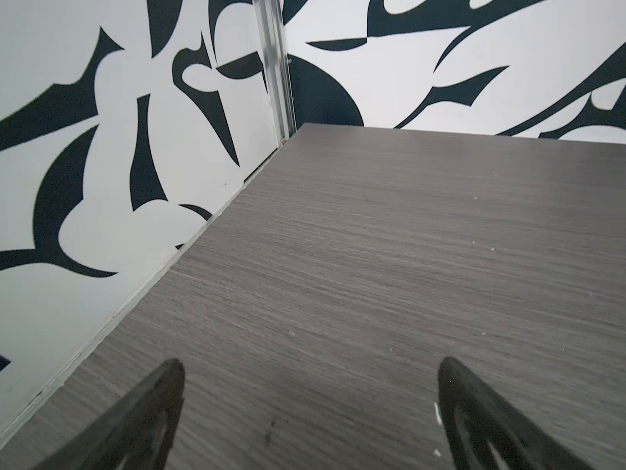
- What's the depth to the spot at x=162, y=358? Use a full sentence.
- The distance from the camera to the spot at x=162, y=358 is 19.6 centimeters.
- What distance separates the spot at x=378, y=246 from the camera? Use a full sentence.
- From where the picture was taken, the spot at x=378, y=246 is about 26.1 centimeters away.
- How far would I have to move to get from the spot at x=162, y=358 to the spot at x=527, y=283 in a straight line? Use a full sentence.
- The distance of the spot at x=162, y=358 from the spot at x=527, y=283 is about 29.0 centimeters.
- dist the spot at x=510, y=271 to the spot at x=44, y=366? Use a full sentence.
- The segment joining the spot at x=510, y=271 and the spot at x=44, y=366 has a length of 41.8 centimeters.
